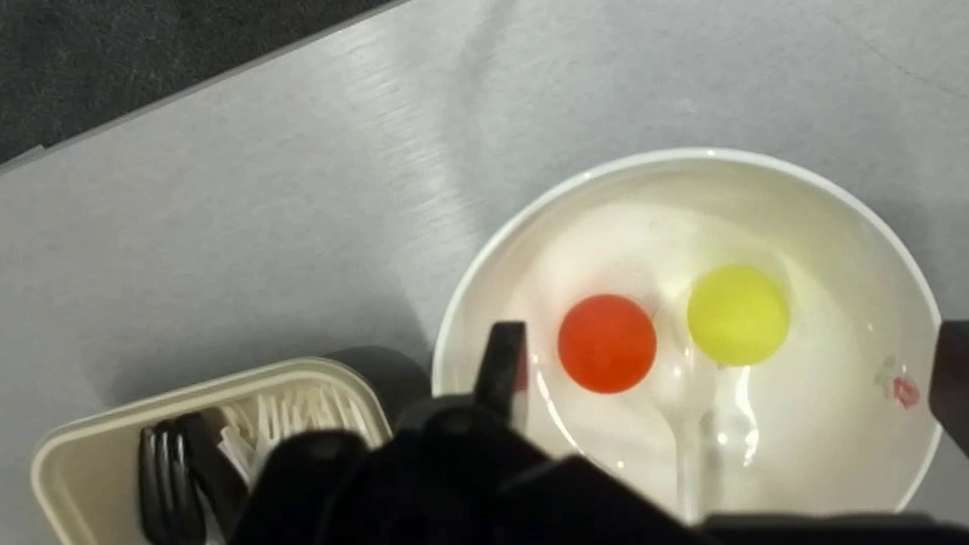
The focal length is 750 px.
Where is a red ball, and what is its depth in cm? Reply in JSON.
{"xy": [607, 344], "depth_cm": 29.4}
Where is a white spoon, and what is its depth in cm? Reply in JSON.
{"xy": [689, 455], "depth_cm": 30.8}
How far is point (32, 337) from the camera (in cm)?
34.4
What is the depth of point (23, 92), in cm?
107.1
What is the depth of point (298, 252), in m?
0.33
